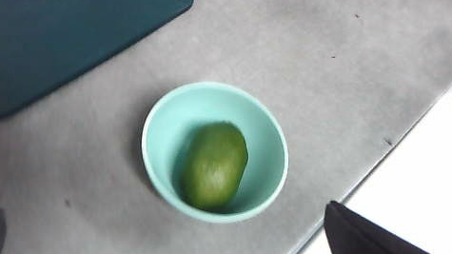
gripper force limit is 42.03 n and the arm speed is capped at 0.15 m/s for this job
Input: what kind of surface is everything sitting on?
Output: it's all on a flat grey surface with a few small dark specks on it.
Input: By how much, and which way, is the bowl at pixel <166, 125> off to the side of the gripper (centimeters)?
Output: 0.2 cm to the left
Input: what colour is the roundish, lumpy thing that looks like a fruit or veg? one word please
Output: green
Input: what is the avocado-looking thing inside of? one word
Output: bowl
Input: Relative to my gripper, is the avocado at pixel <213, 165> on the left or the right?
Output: right
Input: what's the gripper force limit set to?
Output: the gripper force limit is 42.03 n.
